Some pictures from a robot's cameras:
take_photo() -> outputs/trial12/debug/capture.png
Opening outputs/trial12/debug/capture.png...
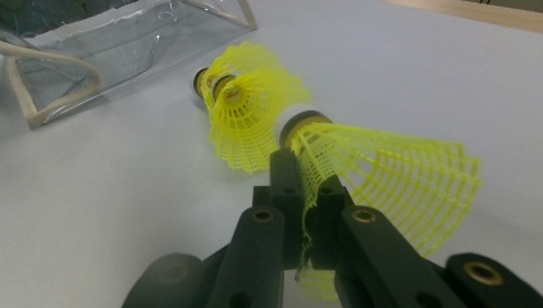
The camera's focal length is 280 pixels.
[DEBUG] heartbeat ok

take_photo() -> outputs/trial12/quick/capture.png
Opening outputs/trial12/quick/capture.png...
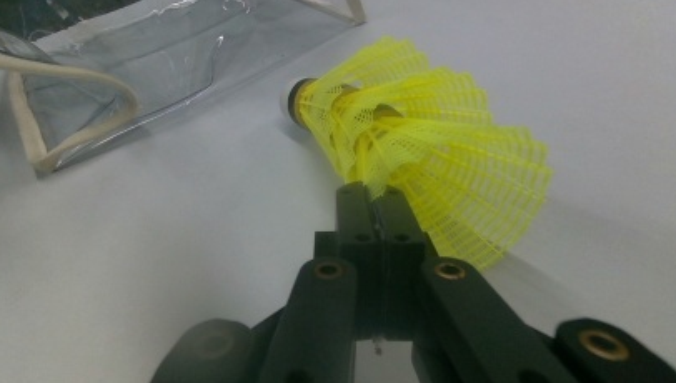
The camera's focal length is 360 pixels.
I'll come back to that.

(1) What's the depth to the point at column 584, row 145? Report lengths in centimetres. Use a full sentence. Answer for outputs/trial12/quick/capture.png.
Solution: The camera is separated from the point at column 584, row 145 by 16.7 cm.
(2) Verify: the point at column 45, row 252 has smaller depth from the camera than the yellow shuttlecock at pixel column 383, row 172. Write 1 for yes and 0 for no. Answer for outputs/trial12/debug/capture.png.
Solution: 0
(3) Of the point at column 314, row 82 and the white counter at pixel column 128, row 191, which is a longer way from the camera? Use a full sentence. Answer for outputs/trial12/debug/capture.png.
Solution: From the camera's viewpoint, the farther of the point at column 314, row 82 and the white counter at pixel column 128, row 191 is the point at column 314, row 82.
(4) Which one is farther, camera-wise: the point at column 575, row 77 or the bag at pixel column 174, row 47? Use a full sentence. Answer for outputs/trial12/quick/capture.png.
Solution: In terms of distance to the camera, between the point at column 575, row 77 and the bag at pixel column 174, row 47 the larger belongs to the bag at pixel column 174, row 47.
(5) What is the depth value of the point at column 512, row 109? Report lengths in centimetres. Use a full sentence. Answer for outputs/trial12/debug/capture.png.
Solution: Relative to the camera, the point at column 512, row 109 sits at a depth of 18.8 cm.
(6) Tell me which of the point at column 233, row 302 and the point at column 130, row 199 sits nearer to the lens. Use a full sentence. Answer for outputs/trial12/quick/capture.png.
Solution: The nearer to the camera, of the point at column 233, row 302 and the point at column 130, row 199, is the point at column 233, row 302.
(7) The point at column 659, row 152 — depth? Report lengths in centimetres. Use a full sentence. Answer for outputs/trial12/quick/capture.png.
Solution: The estimated depth of the point at column 659, row 152 from the camera is 15.8 cm.
